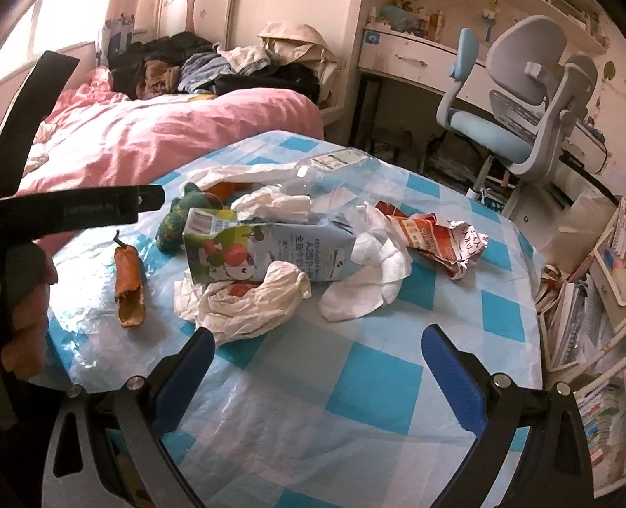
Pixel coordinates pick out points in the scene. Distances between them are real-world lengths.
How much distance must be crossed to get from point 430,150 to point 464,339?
1.339 meters

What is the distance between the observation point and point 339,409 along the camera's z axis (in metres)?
0.133

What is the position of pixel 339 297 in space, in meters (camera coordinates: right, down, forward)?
(0.021, 0.034, 0.198)

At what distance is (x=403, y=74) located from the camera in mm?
775

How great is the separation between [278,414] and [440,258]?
0.198 m

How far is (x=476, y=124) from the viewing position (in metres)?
0.537

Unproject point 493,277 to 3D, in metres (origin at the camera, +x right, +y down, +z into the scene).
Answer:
(0.207, 0.026, 0.237)

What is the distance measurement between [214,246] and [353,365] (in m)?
0.121

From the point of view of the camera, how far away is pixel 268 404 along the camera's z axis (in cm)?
13.0

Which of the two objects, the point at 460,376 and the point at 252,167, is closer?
the point at 460,376

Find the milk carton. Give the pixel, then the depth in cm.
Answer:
(250, 250), 16.8 cm

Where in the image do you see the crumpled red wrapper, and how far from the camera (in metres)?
(437,238), 0.245 metres

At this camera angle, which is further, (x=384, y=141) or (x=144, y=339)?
(x=384, y=141)

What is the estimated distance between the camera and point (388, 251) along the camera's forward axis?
0.194m

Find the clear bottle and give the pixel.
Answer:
[337,167]

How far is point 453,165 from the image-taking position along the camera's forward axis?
1.154 m

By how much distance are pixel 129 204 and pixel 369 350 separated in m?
0.176

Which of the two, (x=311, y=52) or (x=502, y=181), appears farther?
(x=502, y=181)

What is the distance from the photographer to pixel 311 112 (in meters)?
0.590

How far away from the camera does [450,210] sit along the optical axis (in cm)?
32.9
